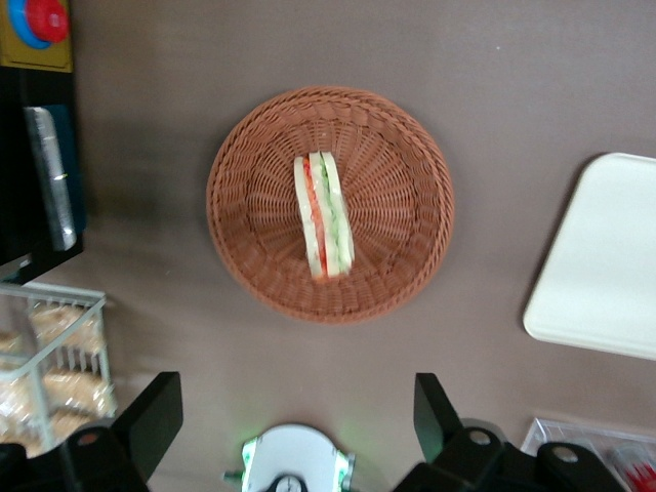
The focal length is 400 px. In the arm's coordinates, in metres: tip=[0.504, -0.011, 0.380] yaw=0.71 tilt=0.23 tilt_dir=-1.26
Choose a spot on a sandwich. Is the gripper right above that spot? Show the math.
Sandwich: at (324, 215)
Spot straight below the gripper: (343, 195)
Error right in the image ~ -0.019 m
Error up in the image ~ -0.016 m
Image right, in the arm's axes = (cos(yaw), sin(yaw)) = (cos(0.71), sin(0.71)) = (0.758, 0.652)
Image up, in the arm's axes = (-sin(yaw), cos(yaw)) = (-0.652, 0.758)
Move = error right * image right + error up * image up = -0.019 * (0.758, 0.652) + (-0.016) * (-0.652, 0.758) = (-0.004, -0.025) m
Goal = tip + move = (0.504, -0.011) + (-0.004, -0.025) = (0.500, -0.036) m
Distance to move = sqrt((-0.004)**2 + (-0.025)**2) = 0.025 m
Lined up (within 0.02 m)? 0.025 >= 0.02, so no
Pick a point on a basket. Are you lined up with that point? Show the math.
Basket: at (241, 256)
Spot straight below the gripper: (343, 195)
Error right in the image ~ -0.134 m
Error up in the image ~ -0.089 m
Image right, in the arm's axes = (cos(yaw), sin(yaw)) = (cos(0.71), sin(0.71)) = (0.758, 0.652)
Image up, in the arm's axes = (-sin(yaw), cos(yaw)) = (-0.652, 0.758)
Move = error right * image right + error up * image up = -0.134 * (0.758, 0.652) + (-0.089) * (-0.652, 0.758) = (-0.044, -0.155) m
Goal = tip + move = (0.504, -0.011) + (-0.044, -0.155) = (0.460, -0.166) m
Distance to move = sqrt((-0.044)**2 + (-0.155)**2) = 0.161 m
Lined up (within 0.02 m)? 0.161 >= 0.02, so no
